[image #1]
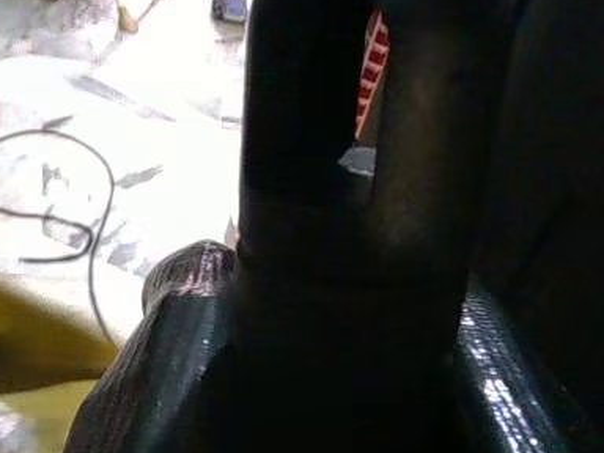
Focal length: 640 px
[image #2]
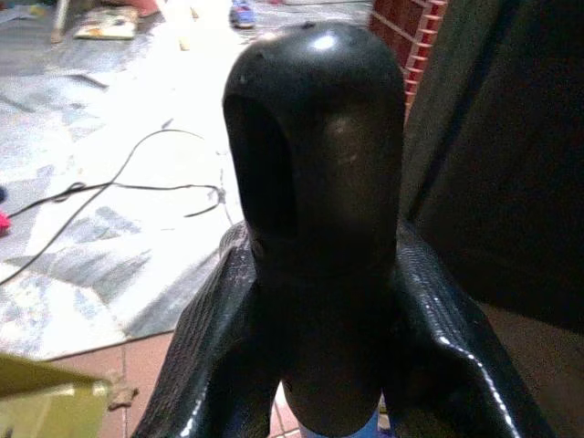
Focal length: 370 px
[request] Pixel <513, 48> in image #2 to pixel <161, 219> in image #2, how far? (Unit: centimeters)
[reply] Just about 94.3 cm.
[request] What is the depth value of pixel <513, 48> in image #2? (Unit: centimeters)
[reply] Pixel <513, 48> in image #2 sits about 59.3 cm away.
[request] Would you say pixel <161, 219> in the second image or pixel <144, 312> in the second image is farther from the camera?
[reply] Pixel <161, 219> in the second image is the more distant one.
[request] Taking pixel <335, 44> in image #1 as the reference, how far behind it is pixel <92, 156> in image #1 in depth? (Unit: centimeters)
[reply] Depth difference is 142.6 cm.
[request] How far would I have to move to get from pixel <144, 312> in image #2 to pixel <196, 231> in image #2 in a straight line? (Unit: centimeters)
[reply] I'd say 27.6 cm.
